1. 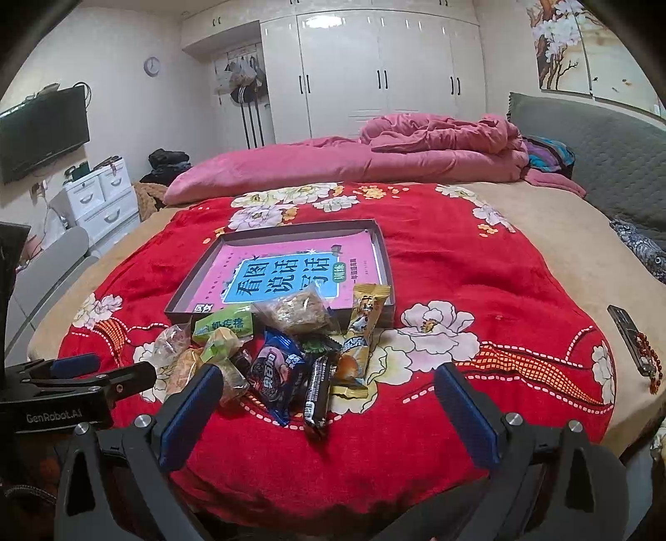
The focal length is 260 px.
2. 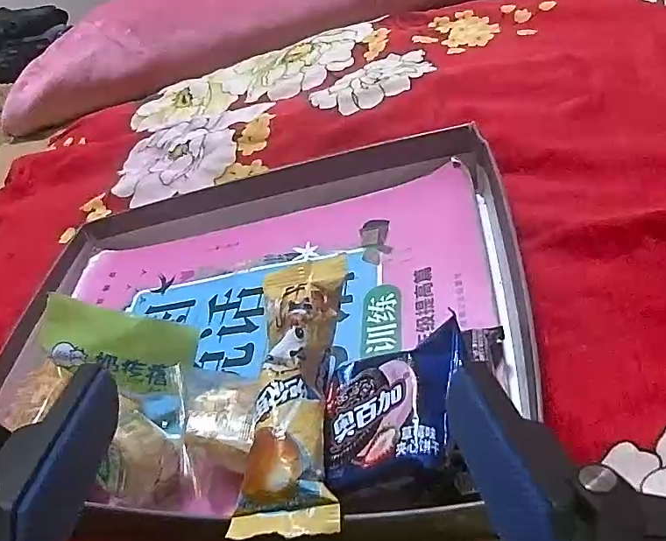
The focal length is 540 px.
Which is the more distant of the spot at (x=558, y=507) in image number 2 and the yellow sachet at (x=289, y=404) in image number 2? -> The yellow sachet at (x=289, y=404) in image number 2
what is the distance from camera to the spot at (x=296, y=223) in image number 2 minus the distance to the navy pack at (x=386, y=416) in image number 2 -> 0.17 m
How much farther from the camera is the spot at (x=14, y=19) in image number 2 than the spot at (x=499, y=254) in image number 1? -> 1.51 m
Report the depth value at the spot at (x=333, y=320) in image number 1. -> 0.27 m
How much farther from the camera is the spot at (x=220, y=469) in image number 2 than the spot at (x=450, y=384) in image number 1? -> 0.11 m
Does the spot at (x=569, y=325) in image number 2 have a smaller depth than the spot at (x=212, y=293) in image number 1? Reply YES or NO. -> YES
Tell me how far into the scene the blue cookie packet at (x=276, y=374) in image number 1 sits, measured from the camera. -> 0.22 m
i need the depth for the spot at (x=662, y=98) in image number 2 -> 0.29 m
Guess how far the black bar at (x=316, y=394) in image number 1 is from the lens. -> 0.20 m
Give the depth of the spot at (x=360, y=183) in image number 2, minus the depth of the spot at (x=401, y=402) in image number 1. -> 0.13 m
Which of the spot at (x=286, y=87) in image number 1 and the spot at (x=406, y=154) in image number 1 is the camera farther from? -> The spot at (x=286, y=87) in image number 1
